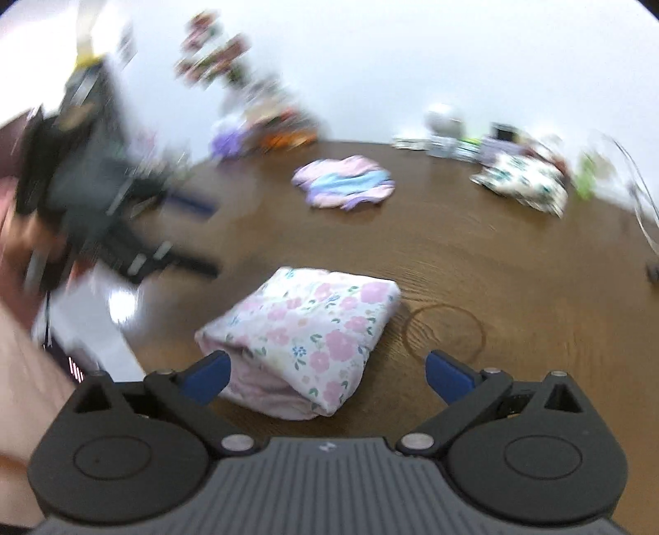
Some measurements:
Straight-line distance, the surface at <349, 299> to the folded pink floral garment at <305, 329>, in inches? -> Around 2.0 inches, point to point.
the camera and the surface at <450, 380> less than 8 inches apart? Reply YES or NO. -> YES
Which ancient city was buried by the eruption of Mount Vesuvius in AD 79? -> Pompeii was buried by the eruption of Mount Vesuvius.
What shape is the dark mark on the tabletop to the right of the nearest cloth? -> A round ring
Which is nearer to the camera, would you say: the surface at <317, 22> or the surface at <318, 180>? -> I'd say the surface at <318, 180>.
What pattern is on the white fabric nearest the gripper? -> It has pink flowers with small blue flowers and green leaves.
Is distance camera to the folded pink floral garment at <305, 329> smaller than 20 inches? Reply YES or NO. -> YES
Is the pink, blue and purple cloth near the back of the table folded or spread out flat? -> Folded up
